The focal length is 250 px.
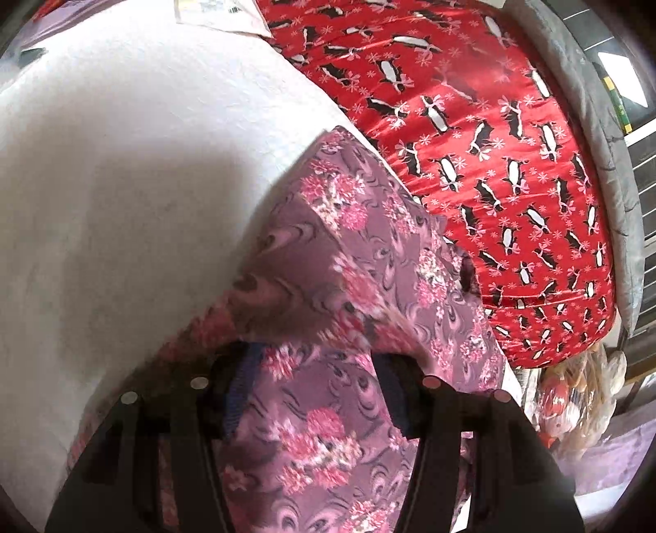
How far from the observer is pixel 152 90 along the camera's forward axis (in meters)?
0.115

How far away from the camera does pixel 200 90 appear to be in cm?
14.3

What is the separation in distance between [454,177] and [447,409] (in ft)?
1.108

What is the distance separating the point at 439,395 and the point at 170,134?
0.607 ft

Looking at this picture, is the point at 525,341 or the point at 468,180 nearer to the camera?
the point at 468,180

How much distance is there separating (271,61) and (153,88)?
187 millimetres

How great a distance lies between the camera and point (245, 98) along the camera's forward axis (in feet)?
0.566

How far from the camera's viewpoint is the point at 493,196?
290 millimetres

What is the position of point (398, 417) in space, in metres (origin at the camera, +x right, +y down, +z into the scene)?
(0.028, 0.051, 0.074)

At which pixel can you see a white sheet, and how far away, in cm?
(122, 184), 9.5 cm

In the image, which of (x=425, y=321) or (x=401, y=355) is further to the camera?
(x=425, y=321)

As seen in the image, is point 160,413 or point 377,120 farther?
point 377,120

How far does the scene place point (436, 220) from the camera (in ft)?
0.862

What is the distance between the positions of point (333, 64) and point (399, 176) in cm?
19.5

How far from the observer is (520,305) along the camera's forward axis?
37.0cm

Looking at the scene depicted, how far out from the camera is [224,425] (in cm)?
6.4

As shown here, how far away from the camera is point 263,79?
20.3cm

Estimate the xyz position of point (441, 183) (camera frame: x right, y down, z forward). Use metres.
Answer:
(0.181, -0.125, 0.321)
